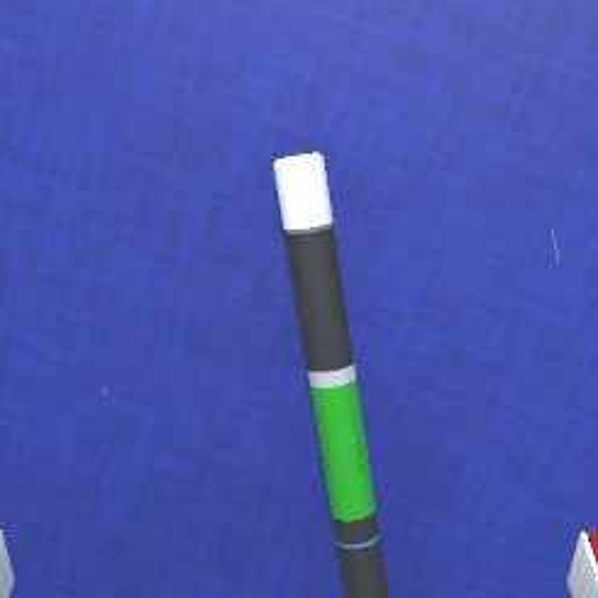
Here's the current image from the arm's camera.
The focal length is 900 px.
How far is pixel <367, 569> from the pen near <340, 428>?
=> 35 mm
Estimate the true distance between pixel <323, 220> and pixel <477, 252>.
=> 34 mm
I'm checking: the pen near <340, 428> further than 300 mm from the camera?
=> no
Looking at this photo, what's the depth of pixel <377, 440>?
=> 205 mm
Has pixel <323, 220> got more than 150 mm of space between it and the camera?
=> yes
